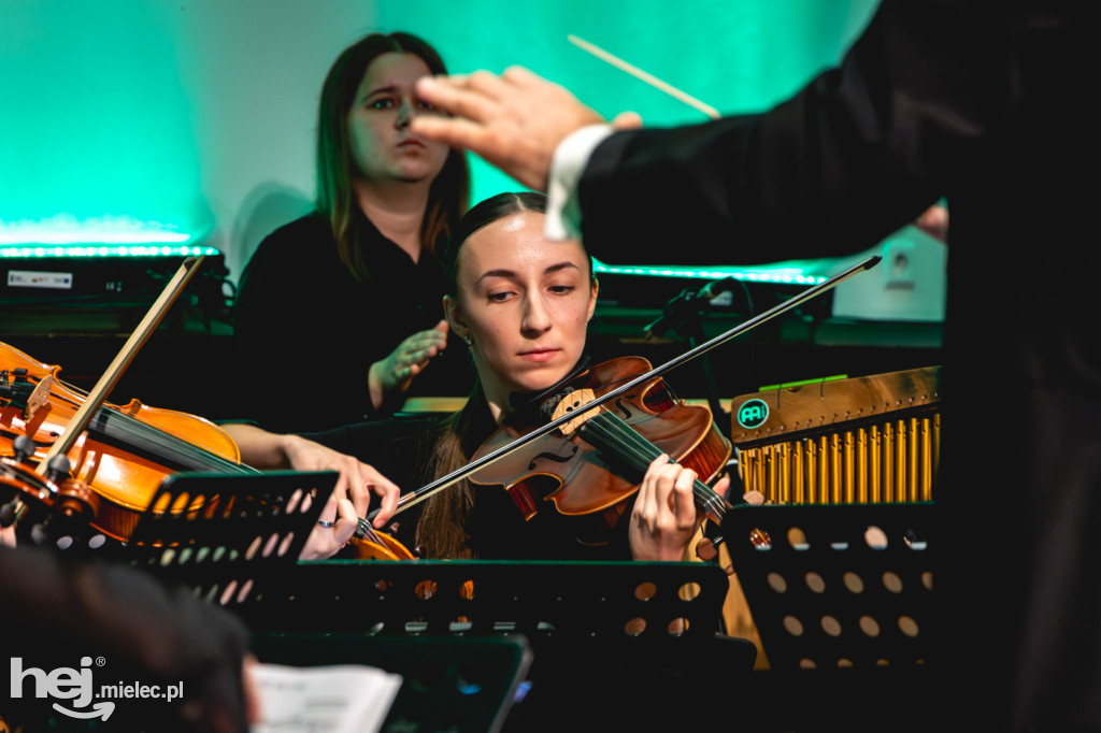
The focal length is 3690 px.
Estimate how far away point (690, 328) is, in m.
4.938
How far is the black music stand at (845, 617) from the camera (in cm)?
423.5
